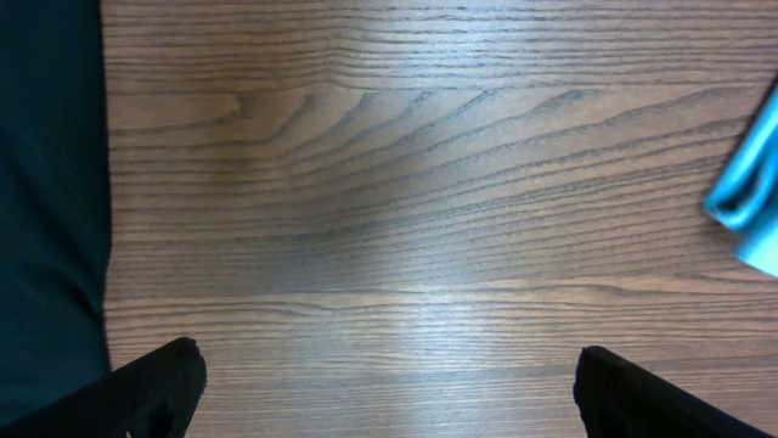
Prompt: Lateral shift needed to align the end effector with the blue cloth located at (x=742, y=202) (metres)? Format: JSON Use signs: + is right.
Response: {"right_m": 0.219}

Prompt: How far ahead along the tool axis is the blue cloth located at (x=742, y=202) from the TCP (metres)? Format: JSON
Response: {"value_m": 0.153}

